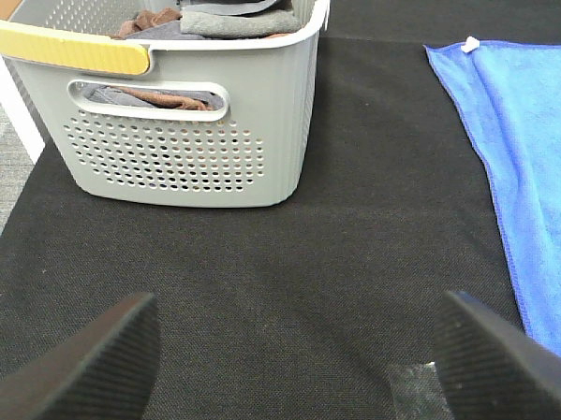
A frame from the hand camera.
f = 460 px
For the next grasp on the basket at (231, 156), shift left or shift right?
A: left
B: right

A

